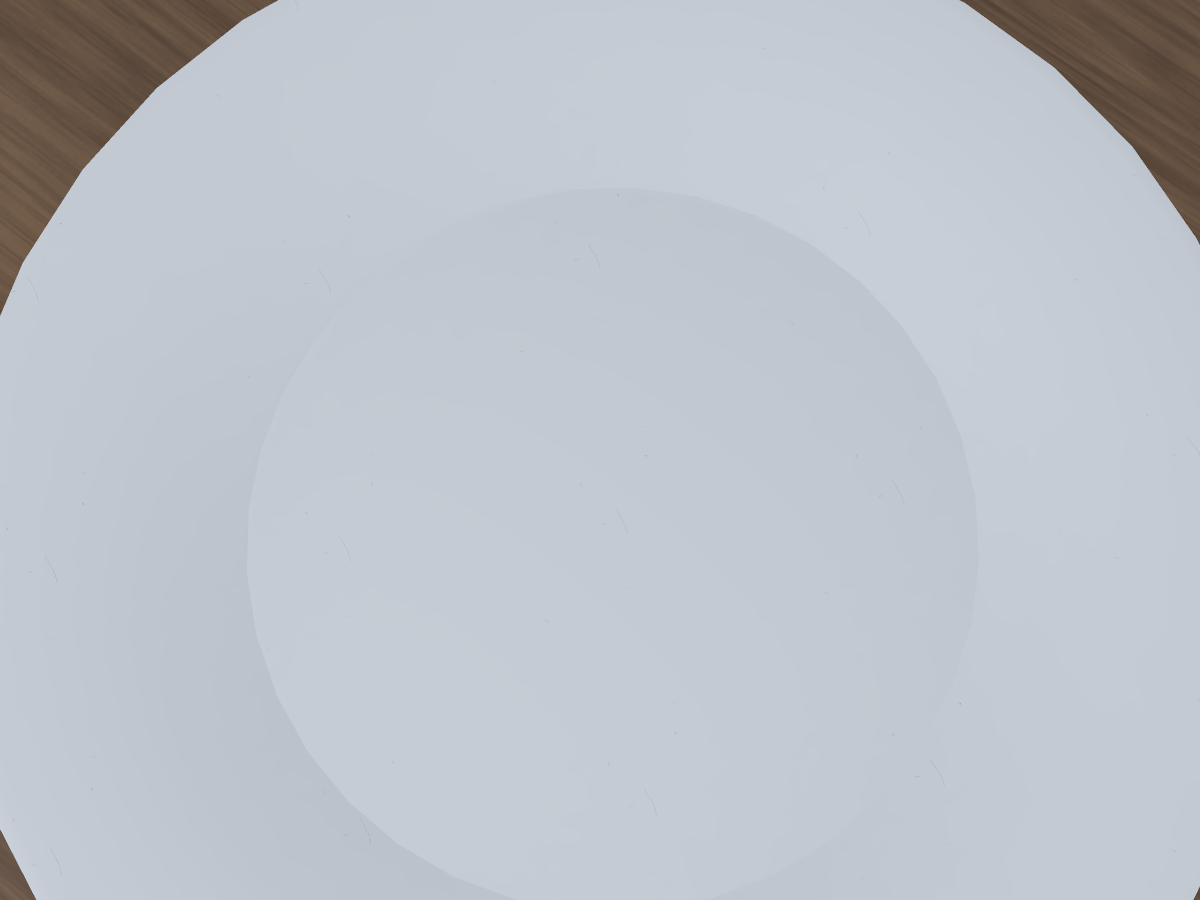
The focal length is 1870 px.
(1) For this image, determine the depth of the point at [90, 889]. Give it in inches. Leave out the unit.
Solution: 12.5
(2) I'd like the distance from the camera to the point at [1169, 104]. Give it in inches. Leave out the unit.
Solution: 14.2
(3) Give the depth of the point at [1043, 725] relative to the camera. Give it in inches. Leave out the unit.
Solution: 12.9
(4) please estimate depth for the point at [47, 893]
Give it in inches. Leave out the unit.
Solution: 12.5
